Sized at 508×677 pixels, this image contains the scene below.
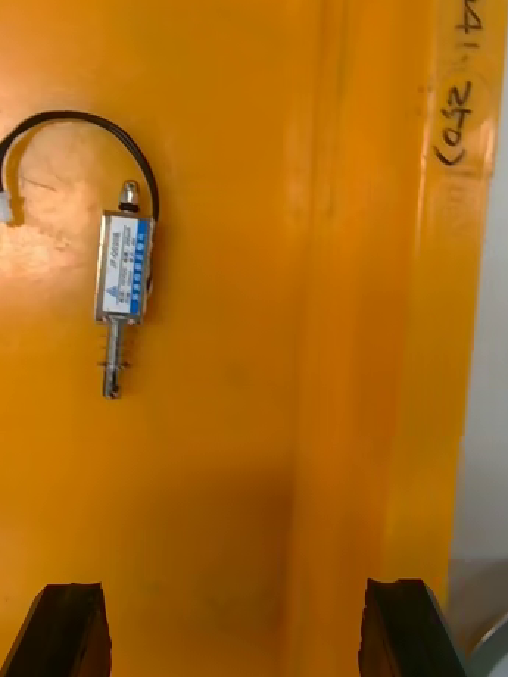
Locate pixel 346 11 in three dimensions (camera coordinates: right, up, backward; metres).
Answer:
(0.025, 0.089, -0.155)

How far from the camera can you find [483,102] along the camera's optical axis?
0.385ft

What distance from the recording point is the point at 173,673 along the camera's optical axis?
0.197 m

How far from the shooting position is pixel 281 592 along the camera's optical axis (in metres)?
0.198

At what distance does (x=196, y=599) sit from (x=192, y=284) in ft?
0.345

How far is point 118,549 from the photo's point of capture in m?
0.187

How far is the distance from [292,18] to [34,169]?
89 millimetres

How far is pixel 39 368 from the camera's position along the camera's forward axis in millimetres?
174

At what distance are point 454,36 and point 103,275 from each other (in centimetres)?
10.2

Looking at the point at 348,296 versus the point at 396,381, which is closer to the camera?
the point at 396,381

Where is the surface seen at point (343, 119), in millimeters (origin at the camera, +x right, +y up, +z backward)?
(24, 60, -157)

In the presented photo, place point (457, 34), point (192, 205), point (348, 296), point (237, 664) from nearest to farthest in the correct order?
point (457, 34) < point (348, 296) < point (192, 205) < point (237, 664)

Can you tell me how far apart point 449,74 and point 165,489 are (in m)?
0.141

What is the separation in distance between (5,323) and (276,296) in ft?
0.270

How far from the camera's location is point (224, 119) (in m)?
0.172

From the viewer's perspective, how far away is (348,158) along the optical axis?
154mm

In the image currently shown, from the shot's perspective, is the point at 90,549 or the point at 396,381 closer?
the point at 396,381

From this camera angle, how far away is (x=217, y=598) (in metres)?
0.195

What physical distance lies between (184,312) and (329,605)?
0.311 feet

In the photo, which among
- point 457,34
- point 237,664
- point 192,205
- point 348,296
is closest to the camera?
point 457,34

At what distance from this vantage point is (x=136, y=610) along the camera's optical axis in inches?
7.52

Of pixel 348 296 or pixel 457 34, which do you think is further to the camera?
pixel 348 296

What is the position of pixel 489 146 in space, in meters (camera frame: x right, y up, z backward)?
(0.048, 0.040, -0.119)
